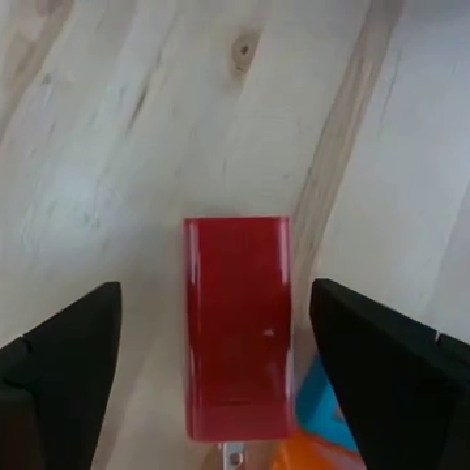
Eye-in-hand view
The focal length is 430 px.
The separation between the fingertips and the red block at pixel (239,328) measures 7 millimeters.
